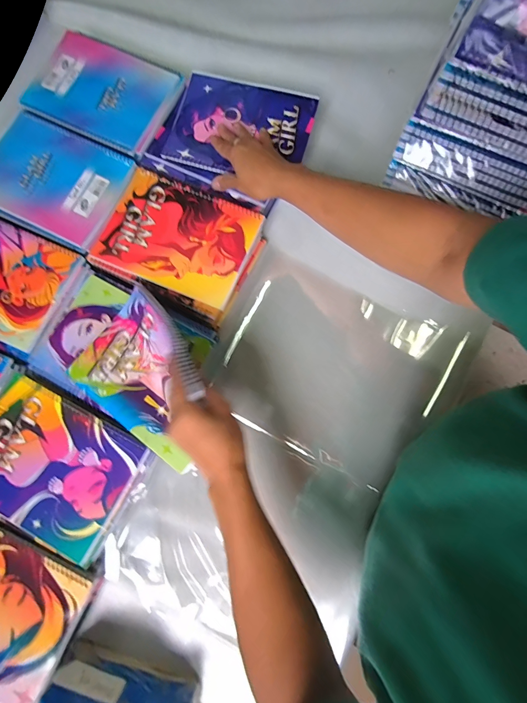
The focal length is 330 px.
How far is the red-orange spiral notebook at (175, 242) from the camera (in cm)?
45.1
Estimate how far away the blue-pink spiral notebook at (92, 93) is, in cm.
49.4
